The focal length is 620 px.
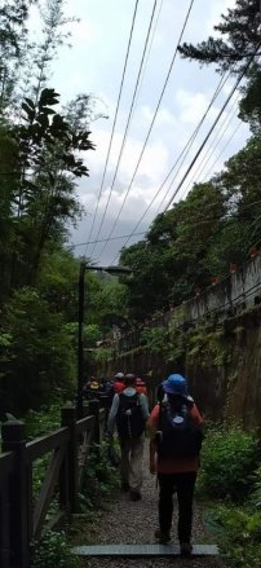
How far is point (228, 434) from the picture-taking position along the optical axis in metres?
9.72

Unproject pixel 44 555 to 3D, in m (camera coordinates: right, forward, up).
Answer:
(-0.63, 4.45, -1.97)

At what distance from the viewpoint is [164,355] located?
835 inches

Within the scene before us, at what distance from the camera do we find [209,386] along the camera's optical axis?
46.8 feet

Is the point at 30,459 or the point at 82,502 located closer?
the point at 30,459

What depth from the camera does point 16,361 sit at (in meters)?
12.7

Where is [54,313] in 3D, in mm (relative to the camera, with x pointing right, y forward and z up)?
(-1730, 14292, -683)

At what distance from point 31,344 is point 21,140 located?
29.5 ft

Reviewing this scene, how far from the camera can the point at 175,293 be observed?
3068 centimetres

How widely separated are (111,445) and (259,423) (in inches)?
95.2

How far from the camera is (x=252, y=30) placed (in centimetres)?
1581

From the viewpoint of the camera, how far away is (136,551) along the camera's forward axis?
16.7 ft

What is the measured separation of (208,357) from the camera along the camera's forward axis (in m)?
14.7

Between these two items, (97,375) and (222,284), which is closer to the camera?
(222,284)

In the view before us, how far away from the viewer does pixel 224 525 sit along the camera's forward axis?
589 cm

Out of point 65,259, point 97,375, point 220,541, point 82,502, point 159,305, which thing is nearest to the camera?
point 220,541

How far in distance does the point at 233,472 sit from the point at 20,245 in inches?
295

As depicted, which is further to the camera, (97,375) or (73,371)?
(97,375)

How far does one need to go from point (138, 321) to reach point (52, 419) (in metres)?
24.5

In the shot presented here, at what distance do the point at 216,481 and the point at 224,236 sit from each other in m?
13.4

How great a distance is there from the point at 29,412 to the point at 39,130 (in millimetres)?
9285

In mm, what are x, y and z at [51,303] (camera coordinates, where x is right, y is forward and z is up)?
(-2093, 16464, -514)

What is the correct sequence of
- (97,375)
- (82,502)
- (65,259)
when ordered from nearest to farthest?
(82,502) → (65,259) → (97,375)
